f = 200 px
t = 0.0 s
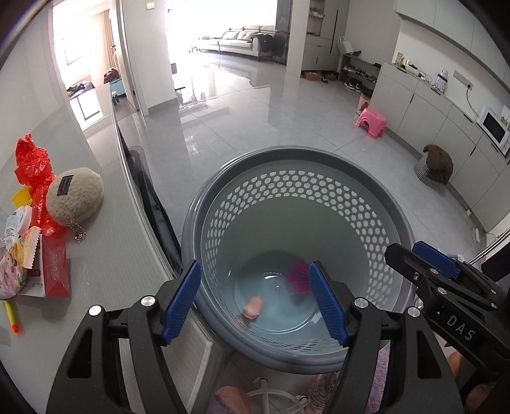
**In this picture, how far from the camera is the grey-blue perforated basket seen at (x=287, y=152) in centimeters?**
roughly 24.7 cm

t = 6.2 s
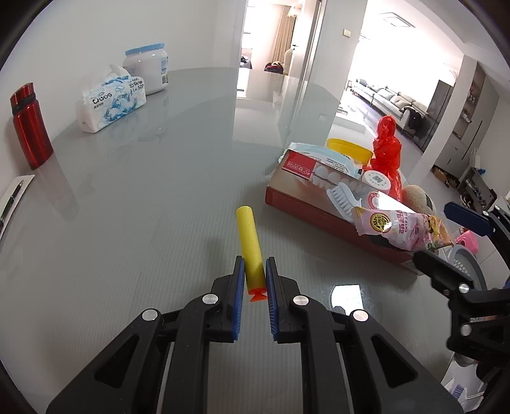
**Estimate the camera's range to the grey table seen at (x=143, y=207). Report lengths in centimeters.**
roughly 18.0 cm

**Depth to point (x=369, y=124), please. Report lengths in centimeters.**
roughly 286.2 cm

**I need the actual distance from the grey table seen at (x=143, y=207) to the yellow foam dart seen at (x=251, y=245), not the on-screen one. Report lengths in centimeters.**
roughly 12.7 cm

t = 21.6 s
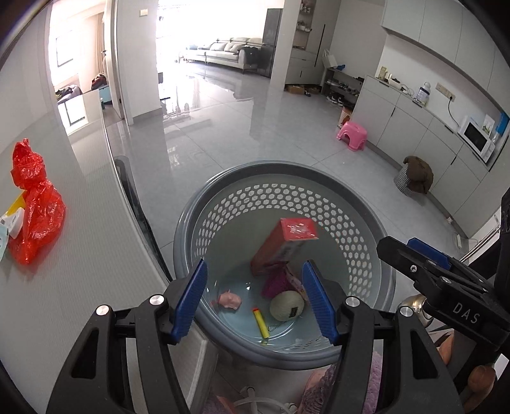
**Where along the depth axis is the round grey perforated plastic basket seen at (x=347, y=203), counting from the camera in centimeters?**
roughly 27.0 cm

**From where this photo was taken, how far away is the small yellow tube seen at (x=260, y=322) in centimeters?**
roughly 35.4 cm

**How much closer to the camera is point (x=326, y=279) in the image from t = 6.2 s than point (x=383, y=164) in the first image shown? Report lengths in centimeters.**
123.2 cm

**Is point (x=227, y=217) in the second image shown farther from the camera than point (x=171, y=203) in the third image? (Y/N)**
N

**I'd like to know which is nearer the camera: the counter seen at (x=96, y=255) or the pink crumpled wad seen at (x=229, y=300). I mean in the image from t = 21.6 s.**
the counter

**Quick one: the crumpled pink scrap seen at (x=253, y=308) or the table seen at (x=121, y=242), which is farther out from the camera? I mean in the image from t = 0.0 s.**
the crumpled pink scrap

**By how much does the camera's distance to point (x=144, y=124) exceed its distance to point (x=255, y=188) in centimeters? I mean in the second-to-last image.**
roughly 8.3 cm

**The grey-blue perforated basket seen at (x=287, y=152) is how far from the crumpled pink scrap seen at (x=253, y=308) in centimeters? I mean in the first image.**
roughly 28.6 cm

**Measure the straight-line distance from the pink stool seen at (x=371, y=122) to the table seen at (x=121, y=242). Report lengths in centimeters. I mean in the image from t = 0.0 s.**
roughly 215.8 cm

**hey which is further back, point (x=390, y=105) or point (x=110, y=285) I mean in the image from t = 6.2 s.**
point (x=390, y=105)

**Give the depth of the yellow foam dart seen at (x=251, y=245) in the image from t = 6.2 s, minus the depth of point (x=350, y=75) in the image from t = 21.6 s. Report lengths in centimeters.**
-252.4 cm

